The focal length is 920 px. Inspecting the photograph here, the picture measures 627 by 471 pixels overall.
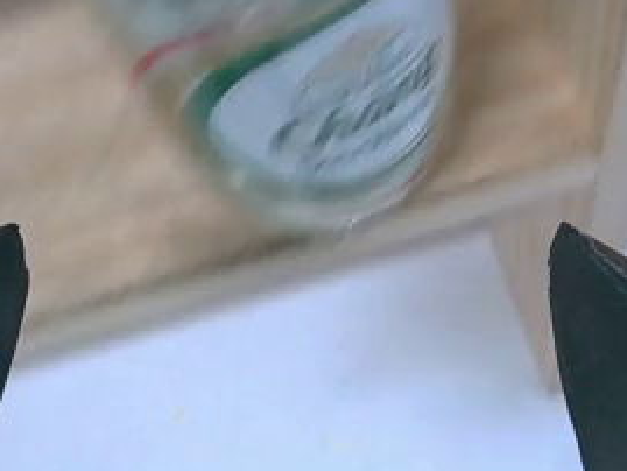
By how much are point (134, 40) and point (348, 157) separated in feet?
0.154

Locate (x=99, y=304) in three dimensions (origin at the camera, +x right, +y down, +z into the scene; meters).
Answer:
(-0.049, 0.015, 0.213)

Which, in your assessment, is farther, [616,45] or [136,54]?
[616,45]

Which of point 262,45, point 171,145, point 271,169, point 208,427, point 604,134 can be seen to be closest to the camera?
point 262,45

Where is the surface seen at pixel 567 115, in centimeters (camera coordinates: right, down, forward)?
(5.8, -2.7, 20.6)

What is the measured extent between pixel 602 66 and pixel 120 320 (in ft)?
0.392

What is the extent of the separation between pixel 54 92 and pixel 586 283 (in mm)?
159

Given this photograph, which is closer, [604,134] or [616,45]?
[616,45]

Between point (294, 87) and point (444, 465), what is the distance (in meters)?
0.280

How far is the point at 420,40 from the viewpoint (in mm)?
153

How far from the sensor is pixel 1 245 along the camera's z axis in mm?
141

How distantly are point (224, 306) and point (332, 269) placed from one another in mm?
26

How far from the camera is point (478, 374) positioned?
0.407 meters

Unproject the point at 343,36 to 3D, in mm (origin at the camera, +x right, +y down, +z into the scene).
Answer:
(5, -31, 140)

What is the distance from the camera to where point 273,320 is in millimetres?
432

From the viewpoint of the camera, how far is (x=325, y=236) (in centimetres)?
20.7

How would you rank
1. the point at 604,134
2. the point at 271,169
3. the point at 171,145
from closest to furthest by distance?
the point at 271,169
the point at 604,134
the point at 171,145

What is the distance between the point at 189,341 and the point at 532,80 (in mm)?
261

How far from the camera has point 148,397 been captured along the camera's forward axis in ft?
1.404

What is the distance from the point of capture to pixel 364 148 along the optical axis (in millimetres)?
166

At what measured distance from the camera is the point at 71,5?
0.250 metres

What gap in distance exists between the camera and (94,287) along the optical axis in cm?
21.4
